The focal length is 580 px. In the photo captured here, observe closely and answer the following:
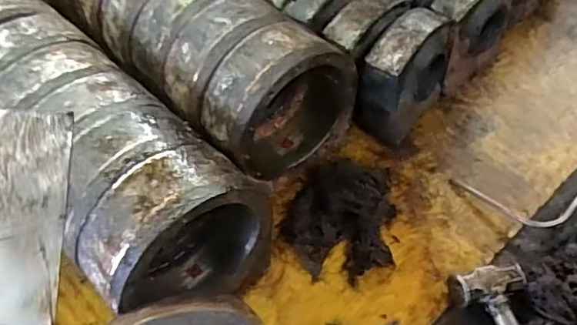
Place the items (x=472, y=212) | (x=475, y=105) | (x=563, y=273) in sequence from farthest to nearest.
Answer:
(x=475, y=105) → (x=472, y=212) → (x=563, y=273)

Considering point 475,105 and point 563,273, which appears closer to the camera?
point 563,273

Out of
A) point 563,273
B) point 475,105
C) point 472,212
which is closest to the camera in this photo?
point 563,273

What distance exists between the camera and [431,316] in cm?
79.3

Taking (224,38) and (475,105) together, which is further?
(475,105)

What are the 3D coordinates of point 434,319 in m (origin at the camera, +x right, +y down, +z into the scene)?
(0.199, 0.213, 0.791)

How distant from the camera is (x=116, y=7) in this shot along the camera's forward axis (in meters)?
0.898

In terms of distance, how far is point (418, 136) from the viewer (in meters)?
0.979

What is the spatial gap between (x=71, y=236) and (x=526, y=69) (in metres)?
0.830

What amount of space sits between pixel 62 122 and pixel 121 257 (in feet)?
1.196

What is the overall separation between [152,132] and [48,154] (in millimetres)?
417

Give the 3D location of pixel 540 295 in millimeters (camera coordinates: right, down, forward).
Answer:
(332, 175, 765)

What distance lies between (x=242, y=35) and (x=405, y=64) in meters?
0.238

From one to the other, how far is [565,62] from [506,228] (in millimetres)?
398

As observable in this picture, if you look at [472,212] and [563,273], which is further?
[472,212]

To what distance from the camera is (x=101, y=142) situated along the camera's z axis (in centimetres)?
69.2

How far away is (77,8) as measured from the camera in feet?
3.193

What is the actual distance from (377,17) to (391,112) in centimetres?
14.6

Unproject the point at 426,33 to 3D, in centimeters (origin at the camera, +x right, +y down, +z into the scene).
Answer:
(20.5, -19.1, 85.9)

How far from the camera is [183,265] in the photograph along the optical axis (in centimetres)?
80.0

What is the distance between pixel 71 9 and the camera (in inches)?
39.26

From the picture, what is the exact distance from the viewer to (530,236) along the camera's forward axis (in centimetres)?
85.7

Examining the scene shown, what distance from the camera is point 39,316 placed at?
288mm
